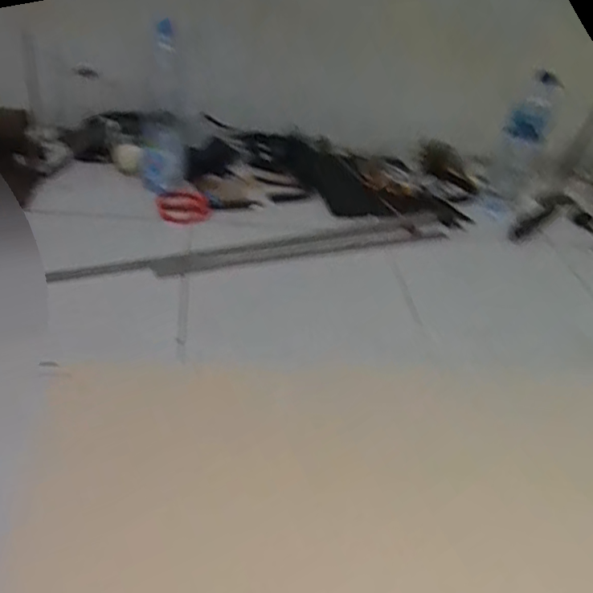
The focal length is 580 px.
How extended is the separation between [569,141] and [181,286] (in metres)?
0.93

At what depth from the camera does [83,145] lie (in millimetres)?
1138

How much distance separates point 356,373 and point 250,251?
1.082 feet

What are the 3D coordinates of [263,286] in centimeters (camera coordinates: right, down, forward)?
(-5.7, -1.8, 102.2)

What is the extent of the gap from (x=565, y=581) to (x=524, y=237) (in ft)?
2.35

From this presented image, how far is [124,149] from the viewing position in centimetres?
119.8

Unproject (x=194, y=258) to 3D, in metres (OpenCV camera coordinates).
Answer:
(-0.179, -0.067, 1.021)

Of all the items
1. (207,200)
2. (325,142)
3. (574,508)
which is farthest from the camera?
(325,142)

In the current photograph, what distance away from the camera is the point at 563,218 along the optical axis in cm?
133.4

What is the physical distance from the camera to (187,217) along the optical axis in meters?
1.14

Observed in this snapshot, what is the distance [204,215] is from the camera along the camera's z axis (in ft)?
3.81

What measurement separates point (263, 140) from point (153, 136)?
0.37 meters

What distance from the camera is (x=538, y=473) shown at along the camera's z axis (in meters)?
0.85

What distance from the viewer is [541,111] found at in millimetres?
1221

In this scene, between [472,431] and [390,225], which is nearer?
[472,431]

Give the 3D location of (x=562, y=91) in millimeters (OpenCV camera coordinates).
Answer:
(553, -427, 1209)

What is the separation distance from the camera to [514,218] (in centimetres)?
131.6

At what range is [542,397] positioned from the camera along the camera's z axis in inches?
36.75

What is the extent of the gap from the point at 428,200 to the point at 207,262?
1.743 feet

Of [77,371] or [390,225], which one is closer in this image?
[77,371]

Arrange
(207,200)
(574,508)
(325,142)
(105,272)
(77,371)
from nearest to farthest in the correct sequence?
1. (77,371)
2. (574,508)
3. (105,272)
4. (207,200)
5. (325,142)

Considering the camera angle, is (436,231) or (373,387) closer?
(373,387)

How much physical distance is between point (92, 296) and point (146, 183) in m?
0.35
